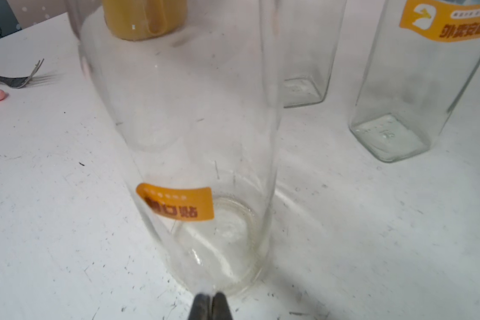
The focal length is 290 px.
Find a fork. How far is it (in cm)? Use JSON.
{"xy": [16, 83], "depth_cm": 39.0}
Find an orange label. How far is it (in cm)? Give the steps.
Position in the image: (439, 20)
Endpoints: (458, 5), (458, 40)
Size in the image = 40 - 5 = 35 px
Physical size: about 2.0 cm
Depth = focal length * physical size / size in the image = 290 * 2.0 / 35 = 16.6 cm
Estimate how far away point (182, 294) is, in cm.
19.0
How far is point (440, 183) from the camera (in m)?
0.227
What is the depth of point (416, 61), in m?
0.185
